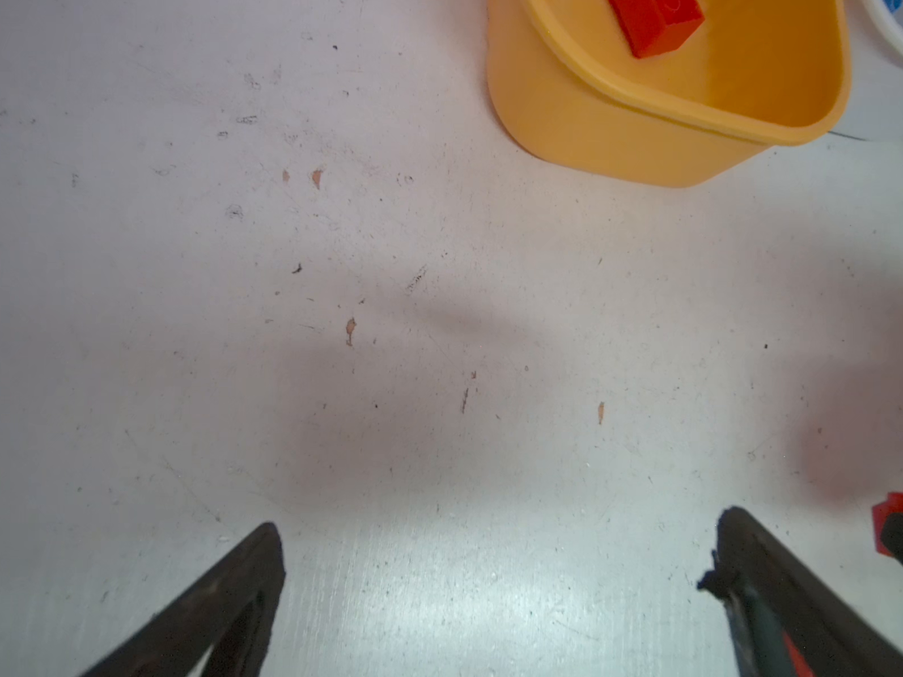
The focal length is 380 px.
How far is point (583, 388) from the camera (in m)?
0.185
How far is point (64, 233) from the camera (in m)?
0.138
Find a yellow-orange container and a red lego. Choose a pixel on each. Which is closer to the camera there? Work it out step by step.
Yellow-orange container: pixel (658, 120), depth ≈ 14.8 cm
Red lego: pixel (658, 21), depth ≈ 19.9 cm
Comparison: 14.8 < 19.9
Closer to the camera: yellow-orange container
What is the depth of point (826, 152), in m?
0.262
